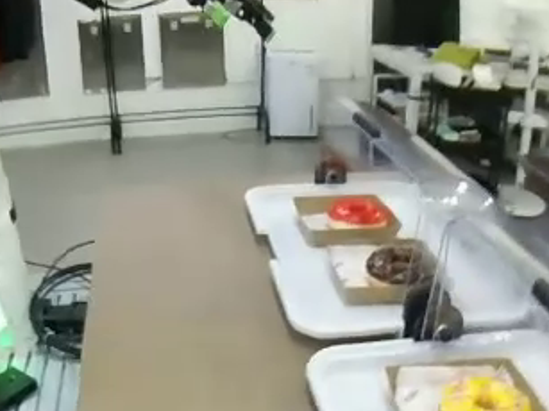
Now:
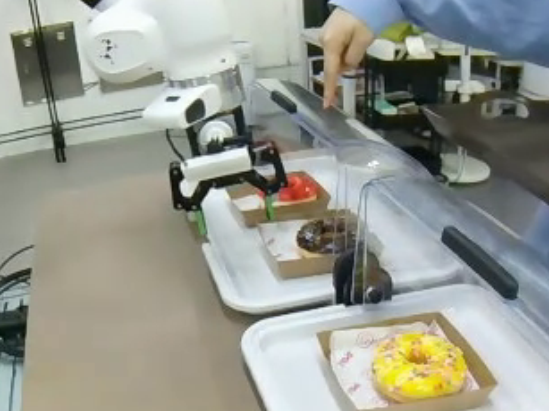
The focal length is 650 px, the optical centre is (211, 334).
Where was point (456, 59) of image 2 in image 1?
[522, 92]
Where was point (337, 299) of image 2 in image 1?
[405, 332]
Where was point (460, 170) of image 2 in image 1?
[516, 203]
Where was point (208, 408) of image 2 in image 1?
out of view
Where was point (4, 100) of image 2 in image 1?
[64, 86]
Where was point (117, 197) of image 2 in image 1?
[183, 200]
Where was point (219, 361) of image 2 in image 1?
[281, 385]
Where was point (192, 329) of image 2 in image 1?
[256, 348]
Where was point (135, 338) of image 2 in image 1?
[197, 351]
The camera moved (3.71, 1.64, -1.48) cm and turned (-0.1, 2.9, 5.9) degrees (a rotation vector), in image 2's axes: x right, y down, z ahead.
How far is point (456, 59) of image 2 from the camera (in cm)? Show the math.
In image 1: (522, 92)
Lens distortion: too large to triangulate
Depth ~ 285.0 cm
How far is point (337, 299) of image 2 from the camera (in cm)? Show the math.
In image 1: (405, 332)
Lens distortion: too large to triangulate
Depth ~ 72.2 cm
